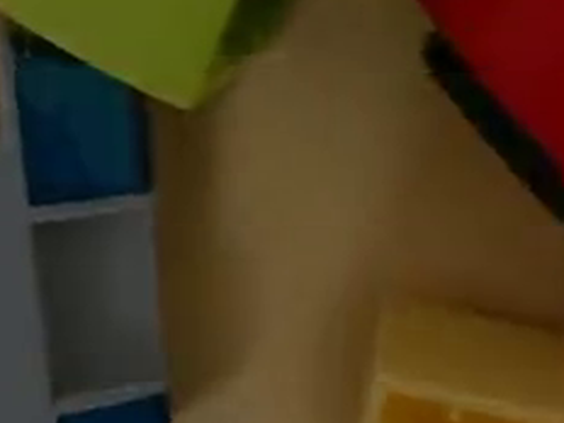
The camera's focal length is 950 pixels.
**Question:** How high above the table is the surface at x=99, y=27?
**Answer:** It's 29mm up.

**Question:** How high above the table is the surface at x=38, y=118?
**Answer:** Its height is 16mm.

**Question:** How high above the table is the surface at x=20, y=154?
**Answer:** Its height is 17mm.

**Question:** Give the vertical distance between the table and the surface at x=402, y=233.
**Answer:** Its height is 0mm.

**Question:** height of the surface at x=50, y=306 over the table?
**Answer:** Its height is 16mm.

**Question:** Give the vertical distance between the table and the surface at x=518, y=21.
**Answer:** It's 26mm up.

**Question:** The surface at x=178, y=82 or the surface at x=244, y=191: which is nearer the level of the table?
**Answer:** The surface at x=244, y=191 is lower.

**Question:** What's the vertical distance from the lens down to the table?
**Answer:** The camera is at 98mm.

